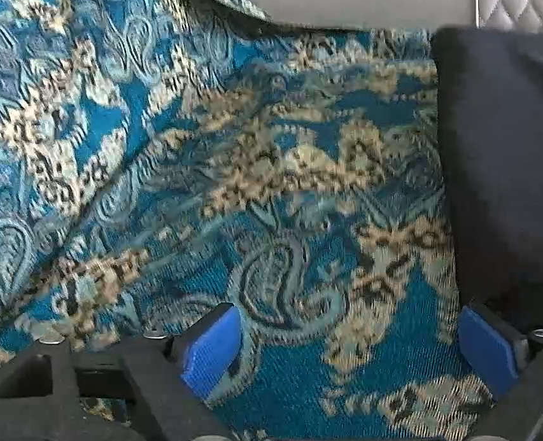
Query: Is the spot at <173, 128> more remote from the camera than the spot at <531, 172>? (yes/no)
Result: Yes
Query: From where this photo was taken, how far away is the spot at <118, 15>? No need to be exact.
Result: 381mm
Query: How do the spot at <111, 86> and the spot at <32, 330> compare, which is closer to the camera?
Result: The spot at <32, 330>
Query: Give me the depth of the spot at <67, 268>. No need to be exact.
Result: 260mm
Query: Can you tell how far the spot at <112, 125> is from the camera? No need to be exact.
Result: 332mm
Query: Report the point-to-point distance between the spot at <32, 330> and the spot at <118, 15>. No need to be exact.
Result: 284mm
